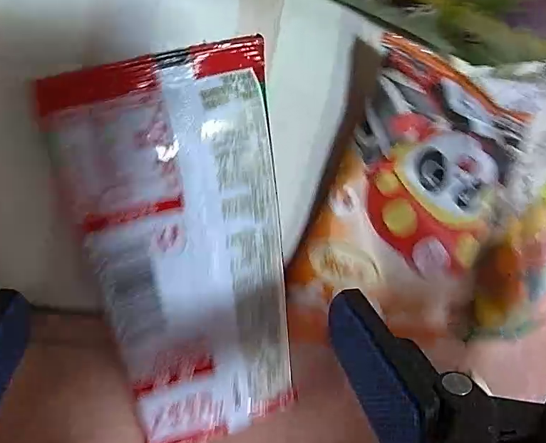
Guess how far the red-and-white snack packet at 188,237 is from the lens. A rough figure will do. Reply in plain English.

The estimated depth of the red-and-white snack packet at 188,237 from the camera is 10 centimeters.

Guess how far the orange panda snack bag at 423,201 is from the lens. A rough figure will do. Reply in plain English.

The estimated depth of the orange panda snack bag at 423,201 from the camera is 14 centimeters.

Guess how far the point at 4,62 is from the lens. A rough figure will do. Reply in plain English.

The estimated depth of the point at 4,62 from the camera is 8 centimeters.

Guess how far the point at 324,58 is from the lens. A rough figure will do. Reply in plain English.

The estimated depth of the point at 324,58 from the camera is 11 centimeters.

